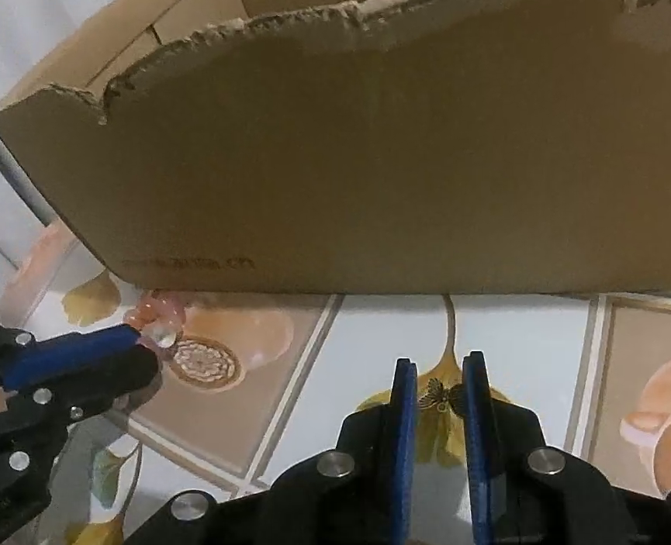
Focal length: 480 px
Give the 3D distance separating point (186, 230) and point (353, 70).
9.5 centimeters
Tell me how far it is between point (431, 27) and point (190, 336).
15.6 centimeters
I want to know how far point (595, 519) is from the camera.
5.8 centimeters
